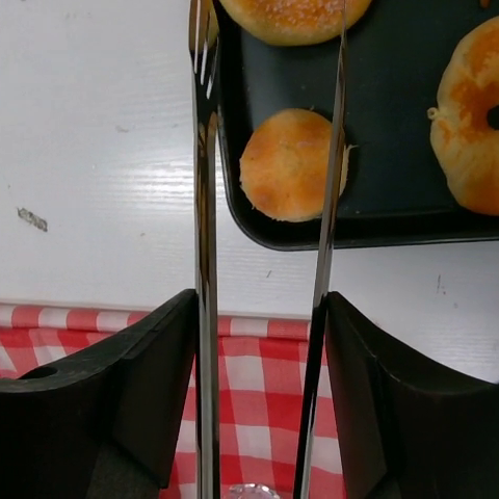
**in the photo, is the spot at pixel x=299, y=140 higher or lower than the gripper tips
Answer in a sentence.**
In the photo, the spot at pixel x=299, y=140 appears higher than the gripper tips.

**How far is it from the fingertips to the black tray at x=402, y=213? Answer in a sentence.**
The black tray at x=402, y=213 is located 151 millimeters from the end effector's fingertips.

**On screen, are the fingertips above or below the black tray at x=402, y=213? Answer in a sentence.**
In the image, the fingertips are below the black tray at x=402, y=213.

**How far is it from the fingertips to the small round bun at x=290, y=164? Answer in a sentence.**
The small round bun at x=290, y=164 is located 111 millimeters from the end effector's fingertips.

